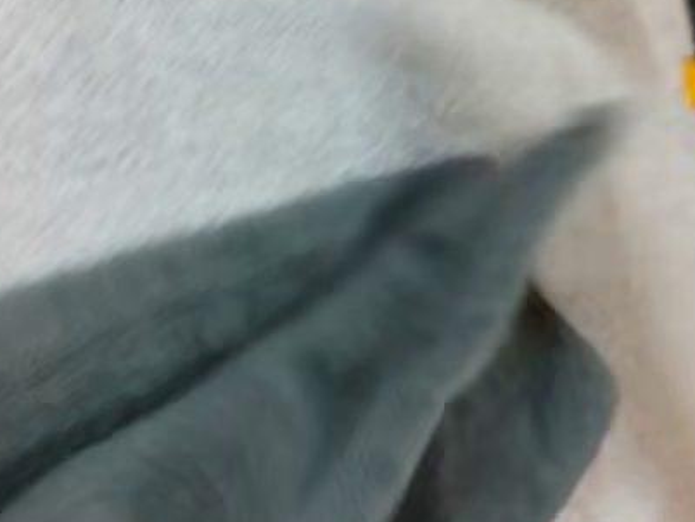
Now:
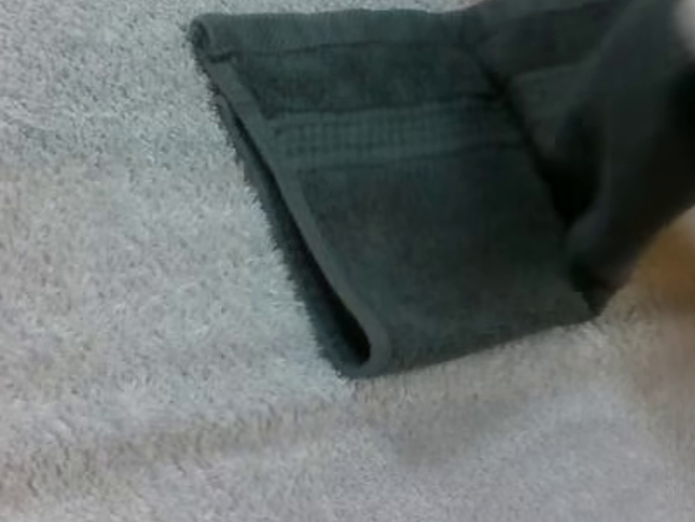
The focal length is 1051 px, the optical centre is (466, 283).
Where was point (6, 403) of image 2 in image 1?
out of view
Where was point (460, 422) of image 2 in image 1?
out of view
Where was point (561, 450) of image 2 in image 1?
out of view
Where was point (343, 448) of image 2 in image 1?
out of view
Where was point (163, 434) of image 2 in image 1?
out of view
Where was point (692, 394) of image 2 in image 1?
out of view
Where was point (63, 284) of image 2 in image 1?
out of view
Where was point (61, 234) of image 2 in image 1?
out of view
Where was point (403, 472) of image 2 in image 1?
out of view
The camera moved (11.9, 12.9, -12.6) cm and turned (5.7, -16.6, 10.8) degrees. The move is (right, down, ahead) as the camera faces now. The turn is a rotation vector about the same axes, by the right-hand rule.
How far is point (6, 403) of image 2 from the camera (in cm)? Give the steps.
In image 1: out of view, so can't triangulate
Estimated depth ≈ 27.6 cm
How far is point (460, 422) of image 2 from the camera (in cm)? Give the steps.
In image 1: out of view, so can't triangulate
Estimated depth ≈ 36.9 cm
